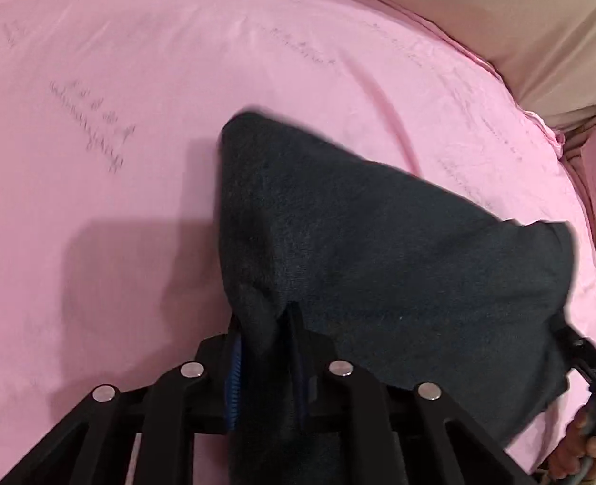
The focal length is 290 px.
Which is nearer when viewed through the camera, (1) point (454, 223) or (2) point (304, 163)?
(2) point (304, 163)

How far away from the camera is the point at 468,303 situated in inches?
6.46

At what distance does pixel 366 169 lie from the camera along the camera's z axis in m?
0.170

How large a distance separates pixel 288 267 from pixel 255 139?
77mm

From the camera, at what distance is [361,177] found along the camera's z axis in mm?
166

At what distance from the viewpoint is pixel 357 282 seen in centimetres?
14.4

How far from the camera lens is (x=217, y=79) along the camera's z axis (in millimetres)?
188

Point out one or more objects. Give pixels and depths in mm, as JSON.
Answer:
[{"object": "pink sheet", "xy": [75, 213], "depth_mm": 117}]

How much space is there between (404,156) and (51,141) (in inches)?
10.23

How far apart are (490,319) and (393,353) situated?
0.294 ft

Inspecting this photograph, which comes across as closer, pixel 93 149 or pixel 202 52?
pixel 93 149

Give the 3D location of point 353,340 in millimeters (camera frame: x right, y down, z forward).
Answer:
(27, 47, 135)

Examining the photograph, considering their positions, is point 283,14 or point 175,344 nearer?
point 175,344

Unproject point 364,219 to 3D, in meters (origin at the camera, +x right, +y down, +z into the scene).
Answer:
(0.036, -0.012, 0.155)

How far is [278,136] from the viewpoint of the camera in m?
0.161

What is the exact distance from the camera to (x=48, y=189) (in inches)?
4.51

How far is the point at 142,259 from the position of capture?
0.404 feet

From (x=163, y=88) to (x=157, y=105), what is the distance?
0.064 ft
